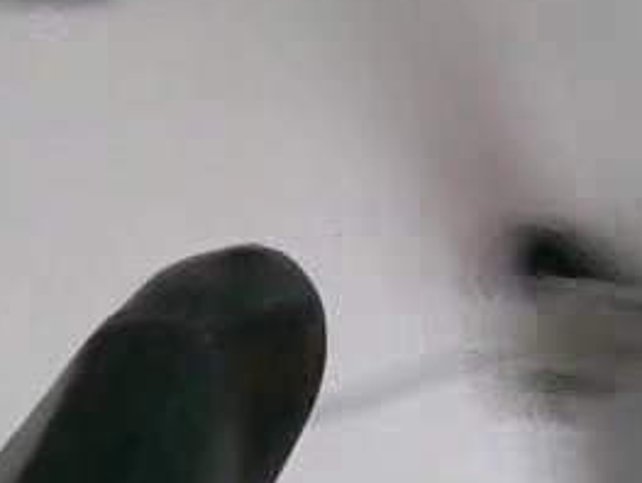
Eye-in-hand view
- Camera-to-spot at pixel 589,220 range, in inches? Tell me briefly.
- Its depth is about 23.8 inches.
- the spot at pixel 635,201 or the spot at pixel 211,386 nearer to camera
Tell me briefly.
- The closer one is the spot at pixel 211,386.
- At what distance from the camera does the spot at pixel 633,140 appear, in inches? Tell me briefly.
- Maybe 23.8 inches.
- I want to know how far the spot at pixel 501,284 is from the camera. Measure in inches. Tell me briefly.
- Around 24.2 inches.
